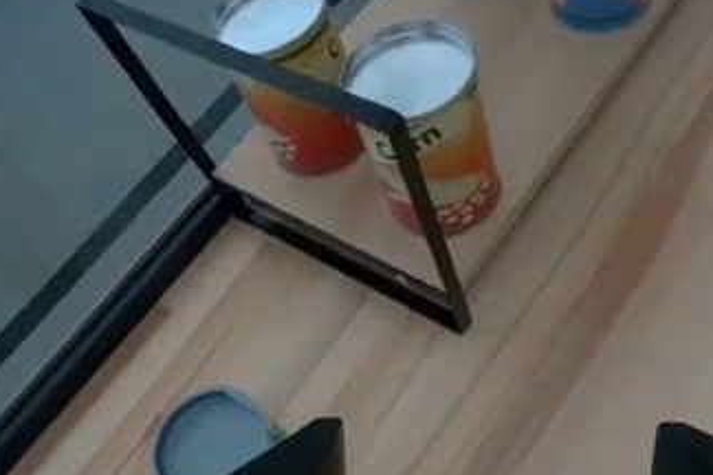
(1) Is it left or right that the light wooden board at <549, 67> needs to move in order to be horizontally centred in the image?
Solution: Left.
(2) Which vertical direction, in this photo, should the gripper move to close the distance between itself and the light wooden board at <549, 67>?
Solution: Up.
